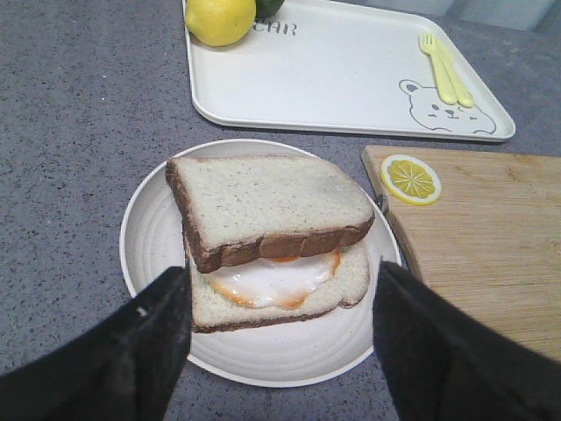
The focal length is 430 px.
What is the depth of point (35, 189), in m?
0.314
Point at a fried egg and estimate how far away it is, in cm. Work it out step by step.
Position in the image: (264, 282)
Edge pixels: (215, 290), (330, 277)
Span in the image = √((330 − 215)² + (290 − 277)²) = 116 px
True span ≈ 8.1 cm
Distance = focal length × true span ÷ span in the image = 430 × 8.1 ÷ 116 = 30.0 cm
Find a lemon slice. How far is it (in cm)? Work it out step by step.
Position in the image: (409, 179)
Edge pixels: (381, 163), (439, 195)
Span in the image = √((439 − 381)² + (195 − 163)²) = 66 px
True span ≈ 5.9 cm
Distance = focal length × true span ÷ span in the image = 430 × 5.9 ÷ 66 = 38.4 cm
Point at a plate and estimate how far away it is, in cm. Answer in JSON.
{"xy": [301, 353], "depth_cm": 27.9}
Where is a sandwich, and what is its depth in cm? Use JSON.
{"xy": [277, 224], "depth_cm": 27.9}
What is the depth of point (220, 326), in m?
0.268
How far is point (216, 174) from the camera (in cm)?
31.5
